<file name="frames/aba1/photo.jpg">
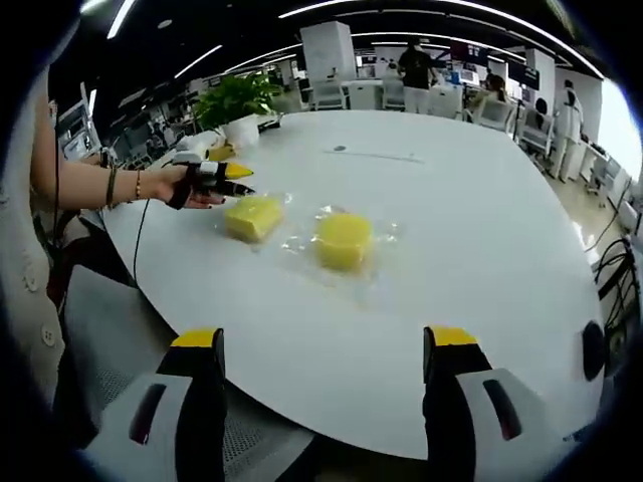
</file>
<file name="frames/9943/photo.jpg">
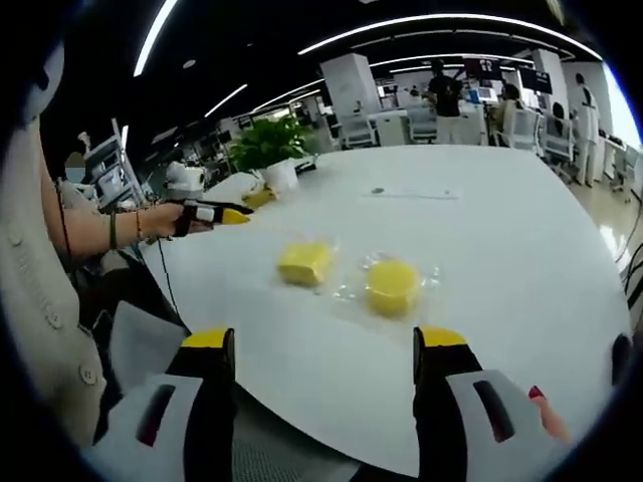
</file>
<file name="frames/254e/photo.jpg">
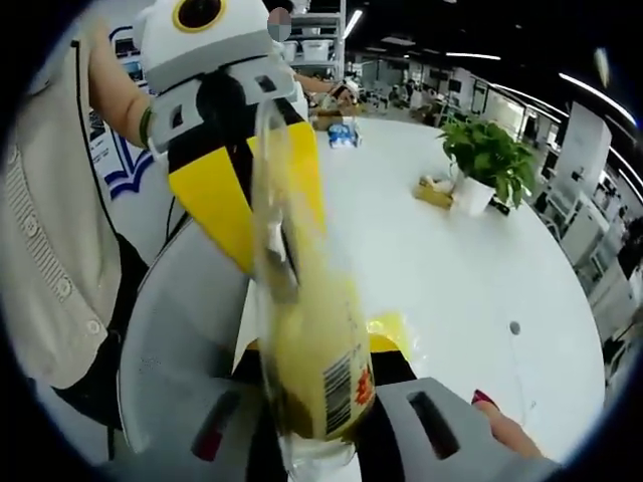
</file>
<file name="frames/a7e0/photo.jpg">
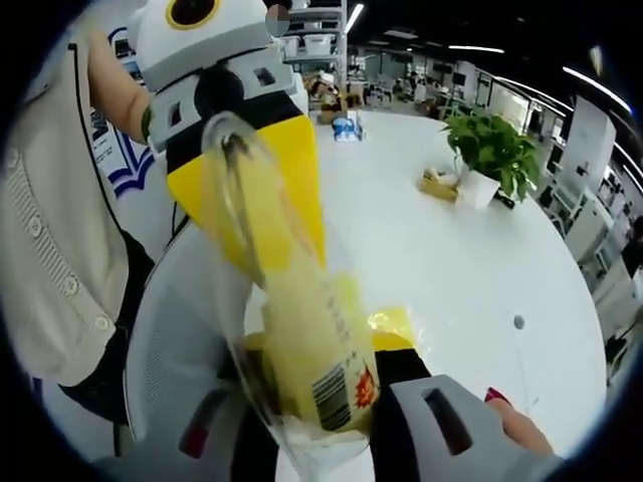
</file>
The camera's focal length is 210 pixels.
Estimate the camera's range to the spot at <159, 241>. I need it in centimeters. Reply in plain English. Its depth is about 132.5 cm.
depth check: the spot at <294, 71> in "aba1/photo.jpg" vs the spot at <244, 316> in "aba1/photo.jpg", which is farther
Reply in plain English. It would be the spot at <294, 71> in "aba1/photo.jpg".
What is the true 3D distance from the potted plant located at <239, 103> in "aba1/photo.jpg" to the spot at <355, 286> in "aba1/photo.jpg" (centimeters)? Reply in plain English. About 76.6 cm.
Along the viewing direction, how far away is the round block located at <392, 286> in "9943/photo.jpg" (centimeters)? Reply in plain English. It's 27.9 cm away.
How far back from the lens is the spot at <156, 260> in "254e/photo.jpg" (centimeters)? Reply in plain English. That's 26.7 cm.
